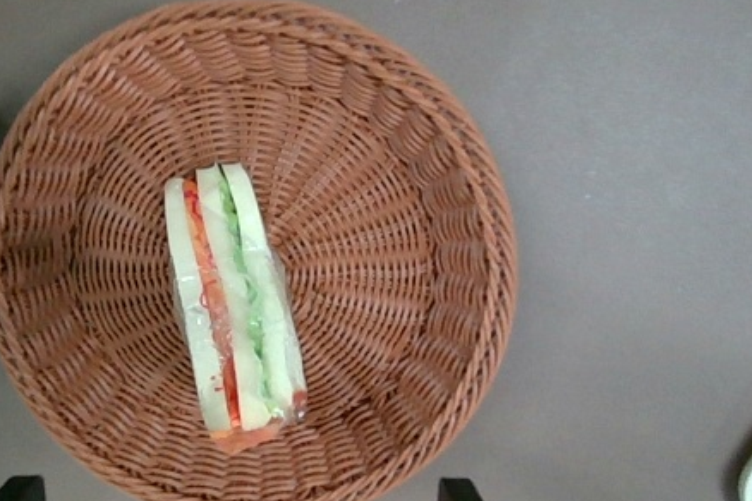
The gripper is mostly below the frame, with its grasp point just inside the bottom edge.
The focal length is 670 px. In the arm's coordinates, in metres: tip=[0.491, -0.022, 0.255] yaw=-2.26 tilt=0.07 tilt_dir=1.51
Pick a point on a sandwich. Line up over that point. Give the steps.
Sandwich: pixel (236, 316)
Where the gripper would land: (290, 305)
Gap right in the image ≈ -0.025 m
Gap up in the image ≈ -0.001 m
Image right, in the arm's axes = (cos(yaw), sin(yaw)) = (cos(-2.26), sin(-2.26)) = (-0.636, -0.772)
Image up, in the arm's axes = (-sin(yaw), cos(yaw)) = (0.772, -0.636)
Move = gap right × image right + gap up × image up = -0.025 × (-0.636, -0.772) + (-0.001) × (0.772, -0.636) = (0.015, 0.020) m
Target = tip + move = (0.491, -0.022) + (0.015, 0.020) = (0.506, -0.002) m
Length of the move = √(0.015² + 0.020²) = 0.025 m
Lined up before moving (within 0.02 m)? 0.025 ≥ 0.02, so no
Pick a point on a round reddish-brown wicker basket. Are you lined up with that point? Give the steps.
Round reddish-brown wicker basket: pixel (378, 184)
Where the gripper would land: (290, 305)
Gap right in the image ≈ 0.048 m
Gap up in the image ≈ 0.056 m
Image right, in the arm's axes = (cos(yaw), sin(yaw)) = (cos(-2.26), sin(-2.26)) = (-0.636, -0.772)
Image up, in the arm's axes = (-sin(yaw), cos(yaw)) = (0.772, -0.636)
Move = gap right × image right + gap up × image up = 0.048 × (-0.636, -0.772) + 0.056 × (0.772, -0.636) = (0.013, -0.073) m
Target = tip + move = (0.491, -0.022) + (0.013, -0.073) = (0.504, -0.095) m
Length of the move = √(0.013² + (-0.073)²) = 0.074 m
Lined up (within 0.02 m)? 0.074 ≥ 0.02, so no
